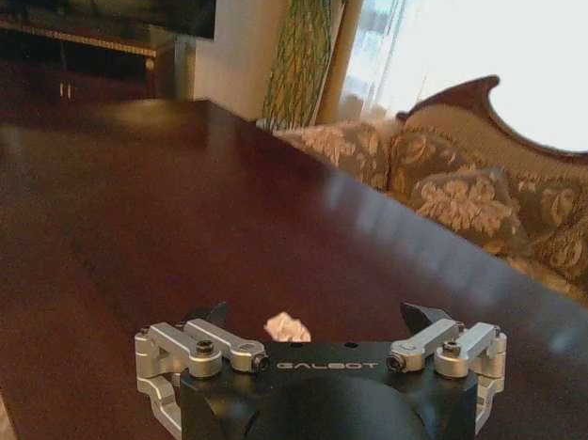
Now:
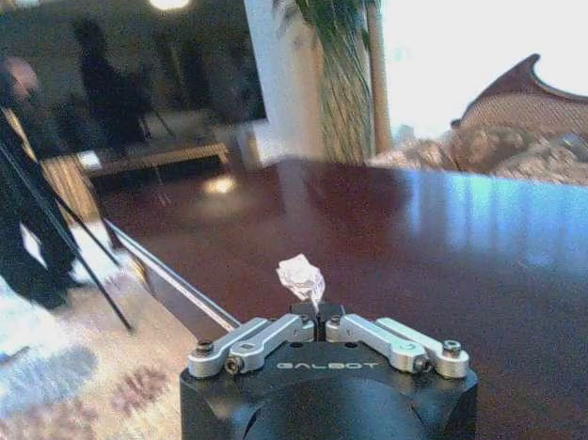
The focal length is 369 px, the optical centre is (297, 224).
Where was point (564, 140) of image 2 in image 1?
[491, 173]
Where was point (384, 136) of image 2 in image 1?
[331, 101]
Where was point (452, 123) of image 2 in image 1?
[399, 115]
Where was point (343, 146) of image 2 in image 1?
[286, 99]
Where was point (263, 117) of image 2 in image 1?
[210, 38]
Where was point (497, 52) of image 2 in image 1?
[462, 59]
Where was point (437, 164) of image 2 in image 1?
[371, 155]
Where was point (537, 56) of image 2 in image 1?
[497, 81]
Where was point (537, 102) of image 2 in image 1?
[480, 126]
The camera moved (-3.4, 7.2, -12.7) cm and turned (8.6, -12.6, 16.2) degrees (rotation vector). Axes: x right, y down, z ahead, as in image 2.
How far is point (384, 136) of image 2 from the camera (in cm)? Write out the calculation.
Same point in image 1: (331, 101)
Lens distortion: small
With the camera's turn undone = (331, 101) rotated by (-8.6, 12.6, -16.2) degrees = (383, 140)
Disparity in y = 140 − 136 = 4 px, too small to triangulate
Depth ≈ 279.2 cm
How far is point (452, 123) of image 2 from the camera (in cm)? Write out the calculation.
Same point in image 1: (399, 115)
Lens distortion: small
With the camera's turn undone = (399, 115) rotated by (-8.6, 12.6, -16.2) degrees = (457, 130)
Disparity in y = 130 − 123 = 7 px, too small to triangulate
Depth ≈ 181.8 cm
